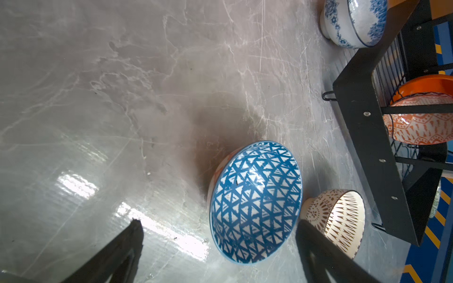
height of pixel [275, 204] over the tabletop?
33 mm

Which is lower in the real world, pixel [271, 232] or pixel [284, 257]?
Pixel [284, 257]

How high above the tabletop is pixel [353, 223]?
48 mm

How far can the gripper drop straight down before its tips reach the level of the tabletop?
97 mm

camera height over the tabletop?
178 mm

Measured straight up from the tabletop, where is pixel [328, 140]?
0 mm

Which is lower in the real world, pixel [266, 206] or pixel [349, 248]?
Pixel [266, 206]

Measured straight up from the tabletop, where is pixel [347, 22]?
52 mm

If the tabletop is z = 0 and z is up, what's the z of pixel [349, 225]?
44 mm

